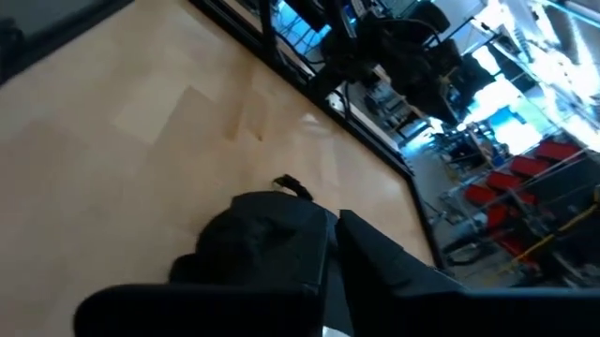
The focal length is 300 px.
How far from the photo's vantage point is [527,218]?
7.868ft

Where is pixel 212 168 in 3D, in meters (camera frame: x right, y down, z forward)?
(-0.108, -0.002, 0.360)

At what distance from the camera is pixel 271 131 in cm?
49.9

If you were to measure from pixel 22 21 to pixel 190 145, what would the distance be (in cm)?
19.1

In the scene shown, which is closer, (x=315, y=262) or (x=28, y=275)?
(x=315, y=262)

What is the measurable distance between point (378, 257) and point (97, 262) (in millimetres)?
235

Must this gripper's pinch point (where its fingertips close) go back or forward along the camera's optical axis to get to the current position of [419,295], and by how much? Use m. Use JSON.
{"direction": "back", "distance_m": 0.062}

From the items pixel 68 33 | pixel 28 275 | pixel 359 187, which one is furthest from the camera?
pixel 359 187

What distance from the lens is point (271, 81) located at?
600 mm

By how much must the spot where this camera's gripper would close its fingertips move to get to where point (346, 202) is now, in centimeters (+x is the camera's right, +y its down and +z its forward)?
(6.6, 3.9, 43.6)

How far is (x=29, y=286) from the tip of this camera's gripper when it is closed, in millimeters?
208

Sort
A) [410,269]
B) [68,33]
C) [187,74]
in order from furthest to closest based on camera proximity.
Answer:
[187,74] → [68,33] → [410,269]

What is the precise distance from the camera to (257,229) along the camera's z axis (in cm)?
22.0

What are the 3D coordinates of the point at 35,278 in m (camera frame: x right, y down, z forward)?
(-0.173, 0.070, 0.195)

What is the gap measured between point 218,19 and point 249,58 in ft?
0.29

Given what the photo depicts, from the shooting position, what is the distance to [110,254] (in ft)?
0.76

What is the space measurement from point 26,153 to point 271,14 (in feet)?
1.52

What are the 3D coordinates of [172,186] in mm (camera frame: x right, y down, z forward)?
(-133, 17, 307)

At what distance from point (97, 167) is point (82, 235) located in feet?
0.21

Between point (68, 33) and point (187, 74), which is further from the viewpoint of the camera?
point (187, 74)

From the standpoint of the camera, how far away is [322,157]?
57.8cm

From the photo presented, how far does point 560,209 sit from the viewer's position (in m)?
2.19

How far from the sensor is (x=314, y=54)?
2.342 ft

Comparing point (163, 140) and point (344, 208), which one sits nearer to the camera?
point (163, 140)

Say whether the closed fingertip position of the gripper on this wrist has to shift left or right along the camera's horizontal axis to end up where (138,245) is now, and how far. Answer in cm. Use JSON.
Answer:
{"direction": "left", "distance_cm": 14.8}

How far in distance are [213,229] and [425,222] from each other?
25.04 inches

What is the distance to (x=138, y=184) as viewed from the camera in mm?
282
